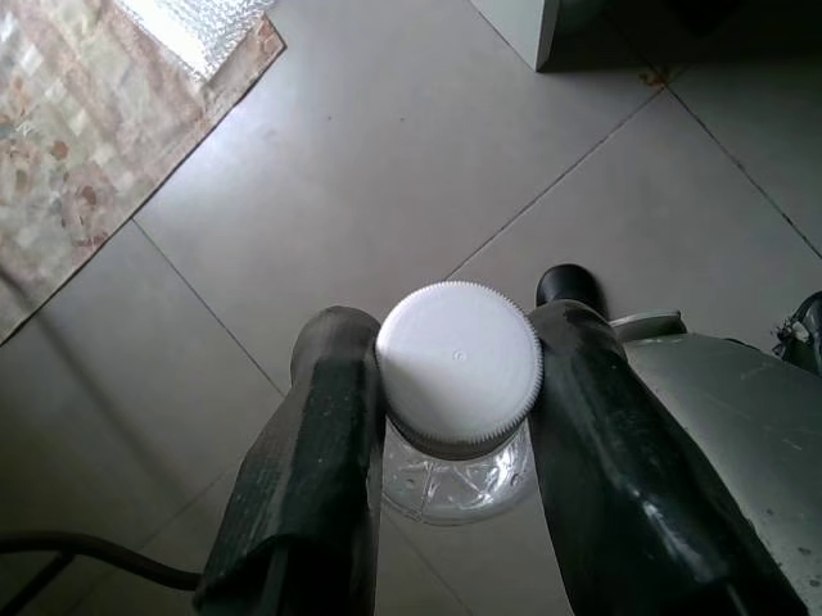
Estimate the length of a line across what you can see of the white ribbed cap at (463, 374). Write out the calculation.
Physical size ≈ 2.9 cm
Opposite edges: (442, 284), (482, 455)
Size in pixels = sqrt((482 - 442)^2 + (455 - 284)^2) = 176 px
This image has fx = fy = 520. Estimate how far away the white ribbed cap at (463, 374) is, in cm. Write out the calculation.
Distance from the camera = focal length * physical size / size in pixels = 520 * 2.9 / 176 = 8.6 cm
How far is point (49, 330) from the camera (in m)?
0.748
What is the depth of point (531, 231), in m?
0.610
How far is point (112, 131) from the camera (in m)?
0.684
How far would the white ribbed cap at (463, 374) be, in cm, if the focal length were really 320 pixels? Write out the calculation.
Distance from the camera = focal length * physical size / size in pixels = 320 * 2.9 / 176 = 5.3 cm
